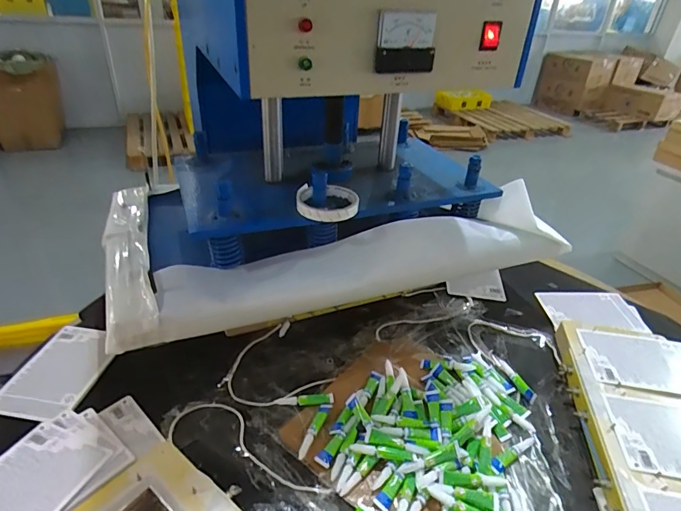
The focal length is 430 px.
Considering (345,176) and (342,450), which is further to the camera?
(345,176)

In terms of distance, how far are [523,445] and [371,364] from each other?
23.2 centimetres

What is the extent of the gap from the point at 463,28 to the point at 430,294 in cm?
48.4

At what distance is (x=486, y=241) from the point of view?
0.672 metres

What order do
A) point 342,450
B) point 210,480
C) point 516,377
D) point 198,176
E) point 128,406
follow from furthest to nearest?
point 198,176
point 516,377
point 128,406
point 342,450
point 210,480

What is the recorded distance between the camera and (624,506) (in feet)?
1.578

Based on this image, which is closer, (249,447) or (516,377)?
(249,447)

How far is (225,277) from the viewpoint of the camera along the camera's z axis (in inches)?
22.82

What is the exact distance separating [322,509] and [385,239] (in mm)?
349

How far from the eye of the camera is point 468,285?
83.3 cm

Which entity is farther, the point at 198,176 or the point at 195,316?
the point at 198,176

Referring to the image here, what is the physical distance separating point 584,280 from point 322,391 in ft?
2.087

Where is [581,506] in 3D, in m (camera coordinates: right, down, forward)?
(0.289, 0.302, 0.514)

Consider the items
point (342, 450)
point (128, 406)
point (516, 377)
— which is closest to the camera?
point (342, 450)

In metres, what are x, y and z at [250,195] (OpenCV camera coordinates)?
(-0.132, -0.088, 0.628)

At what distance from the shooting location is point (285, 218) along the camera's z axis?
598 millimetres

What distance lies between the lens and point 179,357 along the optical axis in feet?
2.204

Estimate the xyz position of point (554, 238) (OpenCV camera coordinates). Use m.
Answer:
(0.356, -0.029, 0.711)

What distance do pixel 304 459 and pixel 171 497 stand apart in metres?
0.157

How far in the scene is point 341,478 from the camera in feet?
1.684

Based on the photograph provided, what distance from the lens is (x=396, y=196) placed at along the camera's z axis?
2.132 feet

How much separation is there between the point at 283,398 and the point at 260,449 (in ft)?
0.253

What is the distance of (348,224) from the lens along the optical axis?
24.64 inches
